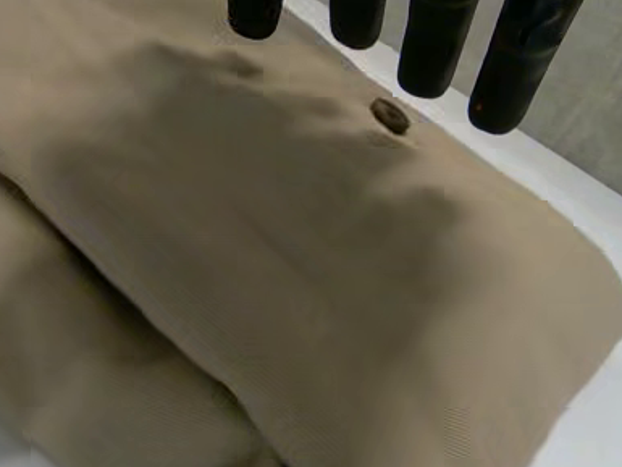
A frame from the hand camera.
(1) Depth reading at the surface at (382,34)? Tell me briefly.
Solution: About 83 cm.
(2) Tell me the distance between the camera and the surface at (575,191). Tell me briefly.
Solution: 59 cm from the camera.
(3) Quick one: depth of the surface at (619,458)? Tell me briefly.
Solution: 23 cm or so.
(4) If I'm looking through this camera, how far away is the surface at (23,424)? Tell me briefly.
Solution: Depth: 13 cm.
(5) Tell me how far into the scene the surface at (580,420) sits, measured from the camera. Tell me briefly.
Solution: Approximately 24 cm.
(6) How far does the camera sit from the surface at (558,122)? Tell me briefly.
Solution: It's 72 cm away.
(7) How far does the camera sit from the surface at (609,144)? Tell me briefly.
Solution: About 69 cm.
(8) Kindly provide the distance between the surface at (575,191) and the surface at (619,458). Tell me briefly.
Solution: 39 cm
